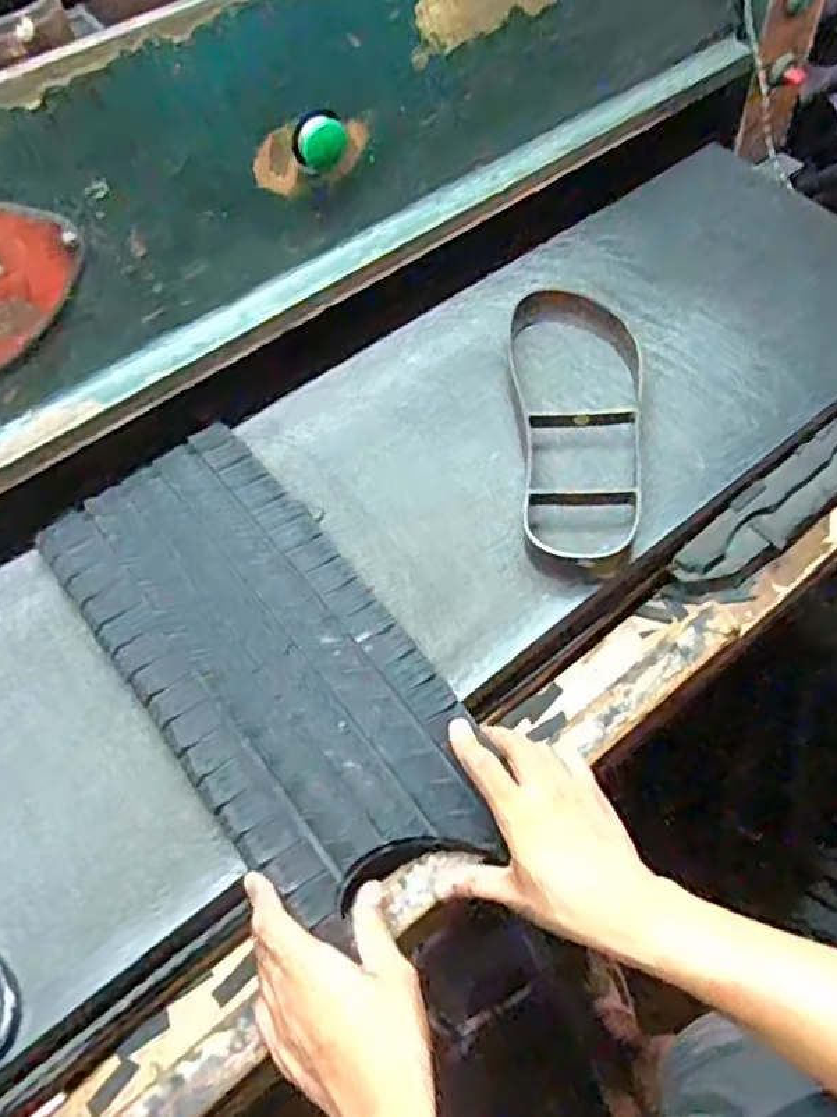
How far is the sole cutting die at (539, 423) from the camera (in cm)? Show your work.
Edges: (568, 288), (593, 580)
Real size ~ 25.0 cm
Size in the image = sqrt((593 - 568)**2 + (580 - 288)**2) = 293 px
Focal length ~ 840 px
Depth = focal length * real size / size in the image = 840 * 25.0 / 293 = 71.7 cm
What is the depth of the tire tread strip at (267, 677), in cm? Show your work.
Edges: (209, 426), (481, 839)
Real size ~ 36.1 cm
Size in the image = sqrt((481 - 209)**2 + (839 - 426)**2) = 495 px
Depth = focal length * real size / size in the image = 840 * 36.1 / 495 = 61.3 cm
